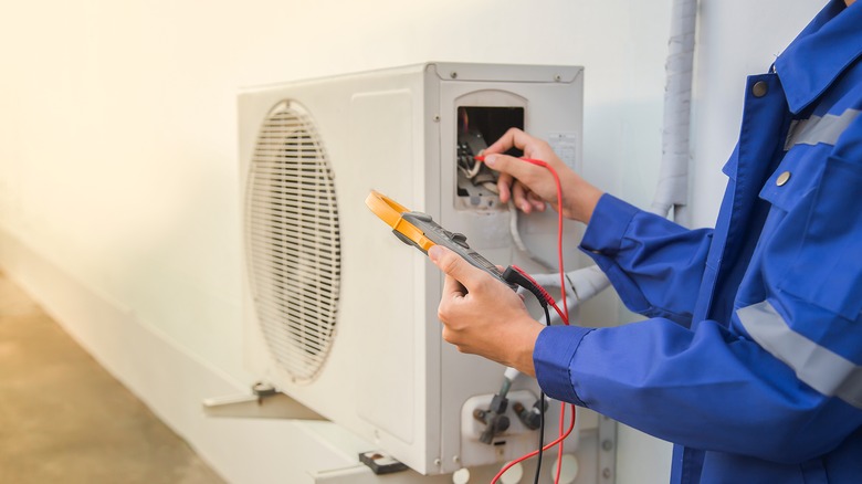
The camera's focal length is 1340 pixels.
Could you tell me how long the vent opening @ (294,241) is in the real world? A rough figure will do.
41 cm
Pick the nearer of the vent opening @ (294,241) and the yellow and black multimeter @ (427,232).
The yellow and black multimeter
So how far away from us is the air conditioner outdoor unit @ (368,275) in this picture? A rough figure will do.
180 cm
